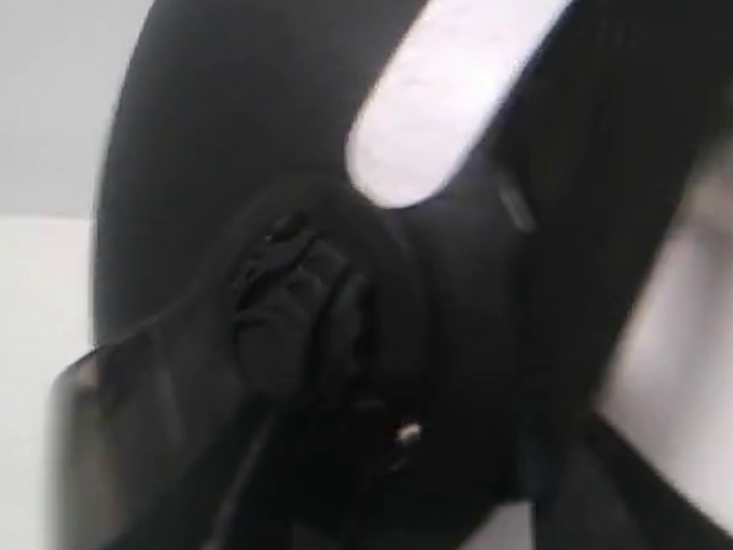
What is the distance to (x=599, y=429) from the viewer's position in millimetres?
102

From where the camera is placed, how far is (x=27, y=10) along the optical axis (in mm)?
690

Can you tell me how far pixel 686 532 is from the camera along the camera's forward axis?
0.081 m

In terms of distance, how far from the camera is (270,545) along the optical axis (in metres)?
0.101

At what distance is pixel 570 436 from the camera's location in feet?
0.328

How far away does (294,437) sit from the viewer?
107 mm

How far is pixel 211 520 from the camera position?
85 millimetres

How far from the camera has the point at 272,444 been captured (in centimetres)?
10.2
